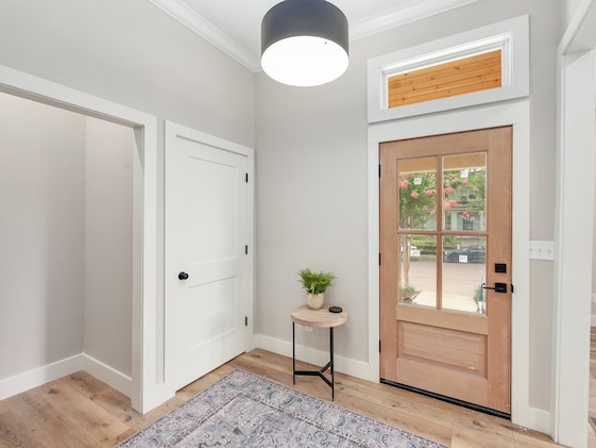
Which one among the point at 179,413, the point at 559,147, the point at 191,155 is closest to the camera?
the point at 559,147

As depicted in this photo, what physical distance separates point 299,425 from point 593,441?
1.84 meters

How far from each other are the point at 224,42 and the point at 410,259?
8.23 ft

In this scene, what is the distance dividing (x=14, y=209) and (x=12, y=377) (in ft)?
4.30

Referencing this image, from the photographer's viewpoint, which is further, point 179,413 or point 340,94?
point 340,94

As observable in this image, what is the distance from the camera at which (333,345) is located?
246 centimetres

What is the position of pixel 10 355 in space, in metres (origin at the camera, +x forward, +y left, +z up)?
(2.40, 2.24, -1.03)

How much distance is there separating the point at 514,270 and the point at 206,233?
2410 millimetres

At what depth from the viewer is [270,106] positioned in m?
3.06

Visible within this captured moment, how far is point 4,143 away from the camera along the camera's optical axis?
239 centimetres

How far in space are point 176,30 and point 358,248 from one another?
2.30 metres

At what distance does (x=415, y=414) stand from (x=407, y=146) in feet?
6.49

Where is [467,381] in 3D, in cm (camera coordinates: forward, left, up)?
(212, -124, -115)

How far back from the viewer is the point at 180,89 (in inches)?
95.1

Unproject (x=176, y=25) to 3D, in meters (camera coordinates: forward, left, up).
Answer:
(2.38, 0.95, 1.57)

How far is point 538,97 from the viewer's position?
1.88m

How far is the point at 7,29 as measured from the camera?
1584 mm

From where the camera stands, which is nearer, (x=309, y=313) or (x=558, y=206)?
(x=558, y=206)

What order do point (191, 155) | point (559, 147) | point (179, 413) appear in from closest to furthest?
point (559, 147), point (179, 413), point (191, 155)

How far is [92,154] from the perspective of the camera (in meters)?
2.74

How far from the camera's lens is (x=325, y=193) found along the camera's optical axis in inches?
108

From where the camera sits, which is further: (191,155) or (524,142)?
(191,155)

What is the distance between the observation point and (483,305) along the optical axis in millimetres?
2082
